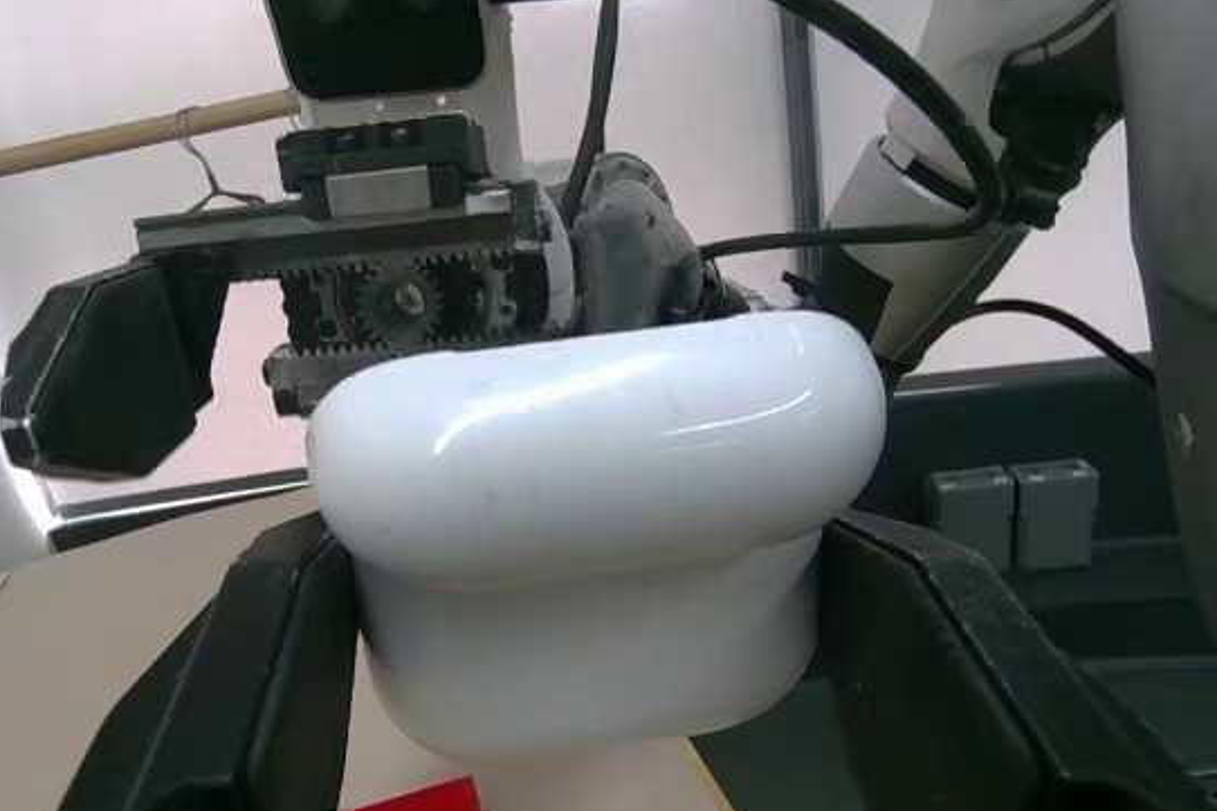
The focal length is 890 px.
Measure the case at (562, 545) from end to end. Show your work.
True size ≈ 4.7 cm
Edges: (358, 572), (837, 511)
Size in pixels = √((837 − 358)² + (572 − 511)²) = 483 px
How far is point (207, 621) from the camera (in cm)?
7.6
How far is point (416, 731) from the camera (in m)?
0.100
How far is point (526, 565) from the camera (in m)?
0.080
